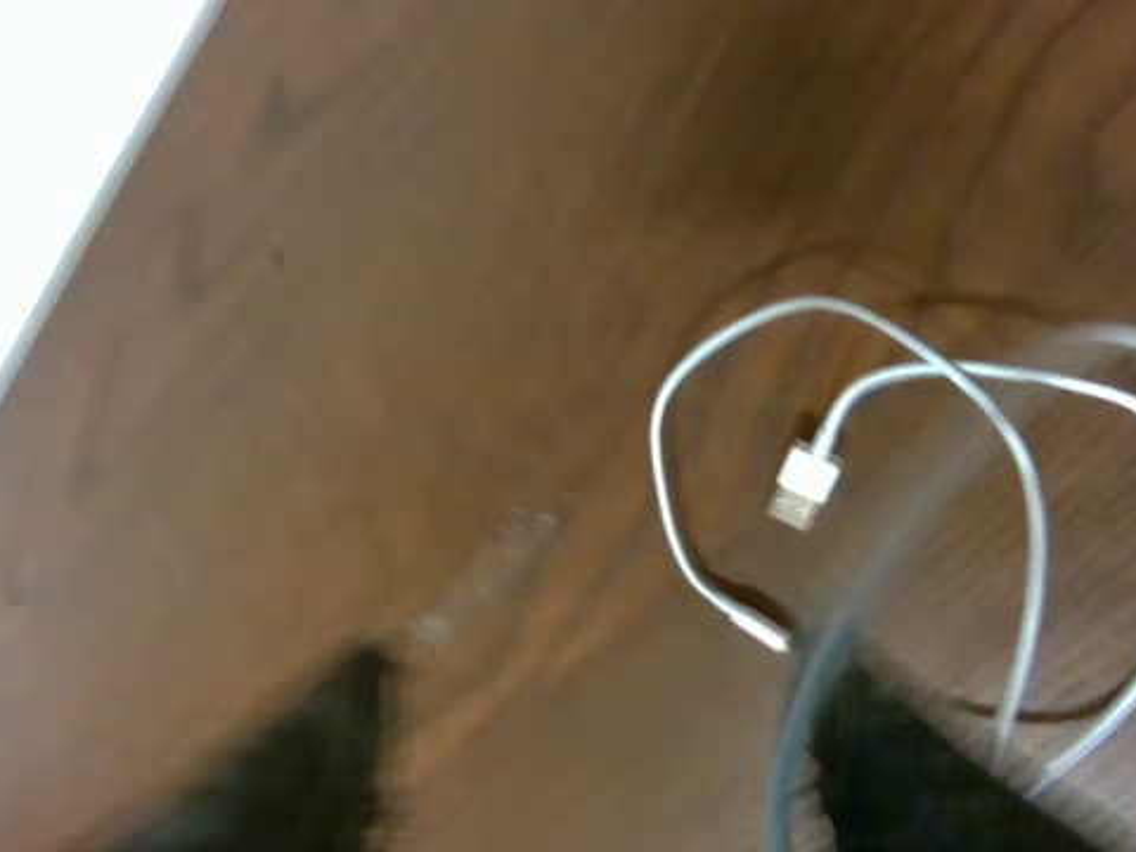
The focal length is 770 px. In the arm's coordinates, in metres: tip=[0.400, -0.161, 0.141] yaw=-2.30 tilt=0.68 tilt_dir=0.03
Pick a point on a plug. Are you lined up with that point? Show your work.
Plug: at (810, 472)
Spot straight below the gripper: (832, 562)
Gap right in the picture ~ -0.006 m
Gap up in the picture ~ 0.026 m
Picture right, in the arm's axes = (cos(yaw), sin(yaw)) = (cos(-2.30), sin(-2.30)) = (-0.666, -0.746)
Picture up, in the arm's axes = (-sin(yaw), cos(yaw)) = (0.746, -0.666)
Move = gap right * picture right + gap up * picture up = -0.006 * (-0.666, -0.746) + 0.026 * (0.746, -0.666) = (0.023, -0.013) m
Goal = tip + move = (0.400, -0.161) + (0.023, -0.013) = (0.423, -0.174) m
Distance to move = sqrt(0.023**2 + (-0.013)**2) = 0.026 m
Lined up (within 0.02 m)? 0.026 >= 0.02, so no
